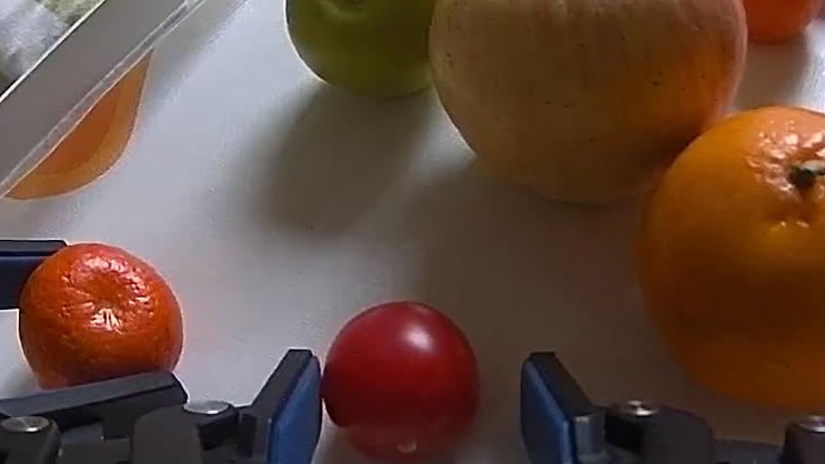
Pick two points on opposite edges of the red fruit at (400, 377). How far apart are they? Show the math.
Real size: about 3.1 cm
Endpoints: (400, 302), (400, 460)
Apparent size = 460 - 302 = 158 px
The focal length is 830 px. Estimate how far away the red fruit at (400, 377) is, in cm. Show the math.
Distance from the camera = focal length * real size / apparent size = 830 * 3.1 / 158 = 16.3 cm
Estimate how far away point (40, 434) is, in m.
0.086
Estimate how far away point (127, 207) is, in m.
0.226
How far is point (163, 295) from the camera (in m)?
0.176
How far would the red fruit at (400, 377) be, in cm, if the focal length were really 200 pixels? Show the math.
Distance from the camera = focal length * real size / apparent size = 200 * 3.1 / 158 = 3.9 cm
